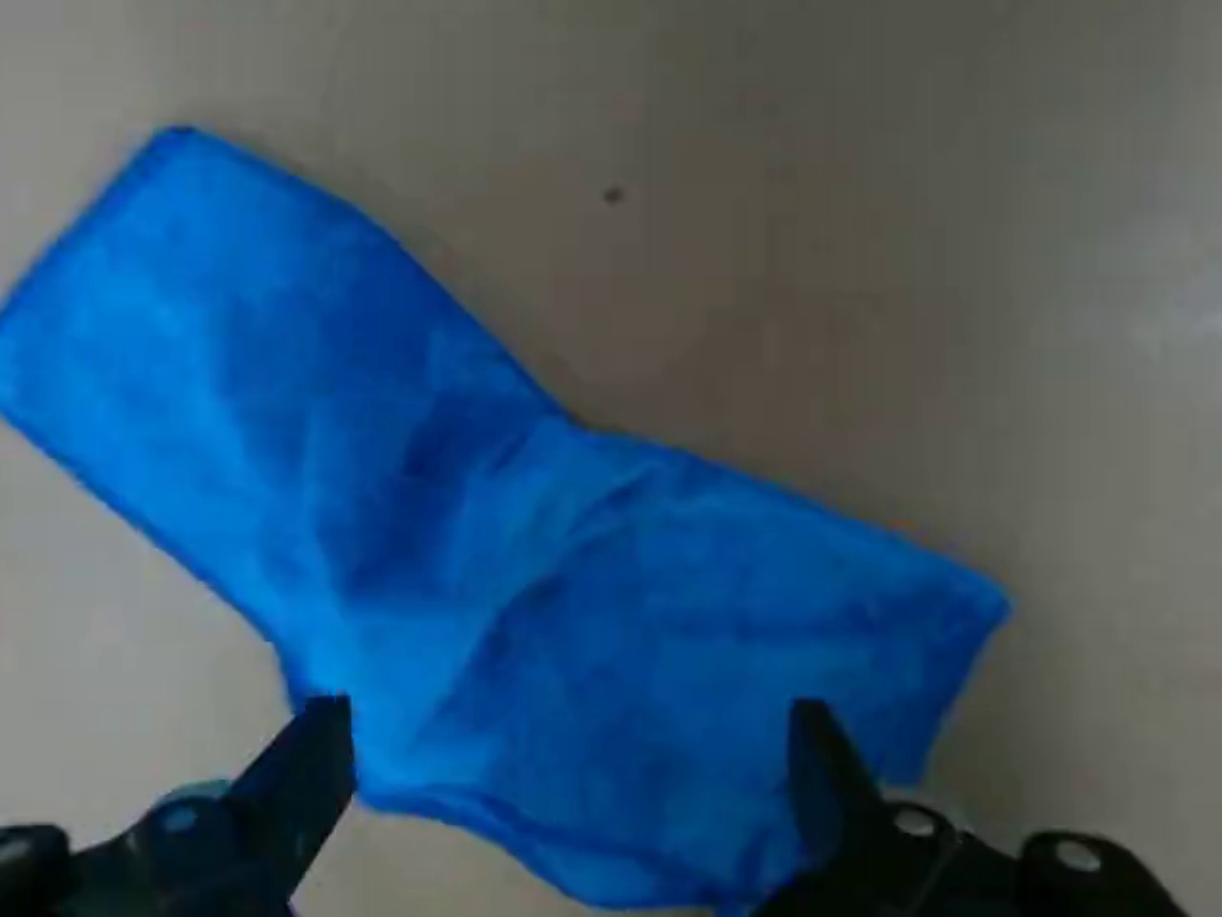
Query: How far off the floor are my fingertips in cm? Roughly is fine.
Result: 6 cm
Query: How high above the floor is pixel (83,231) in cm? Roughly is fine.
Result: 0 cm
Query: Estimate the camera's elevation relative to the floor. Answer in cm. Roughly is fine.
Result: 19 cm
